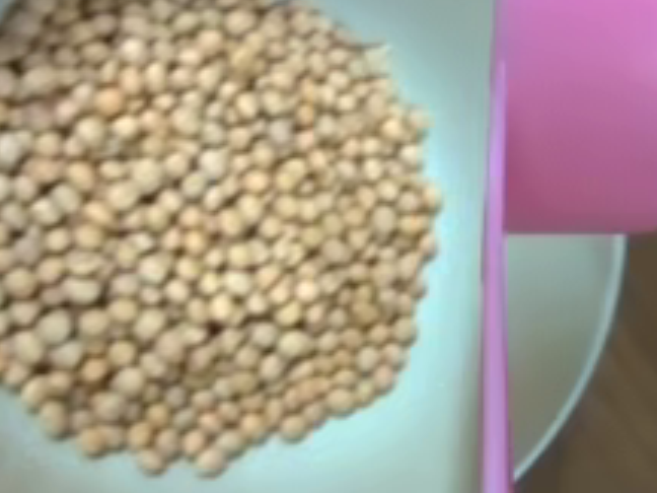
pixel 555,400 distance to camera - 21.4 cm
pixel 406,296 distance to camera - 26.9 cm
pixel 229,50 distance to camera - 25.1 cm
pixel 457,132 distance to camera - 27.0 cm
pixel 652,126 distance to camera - 9.7 cm
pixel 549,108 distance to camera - 9.7 cm
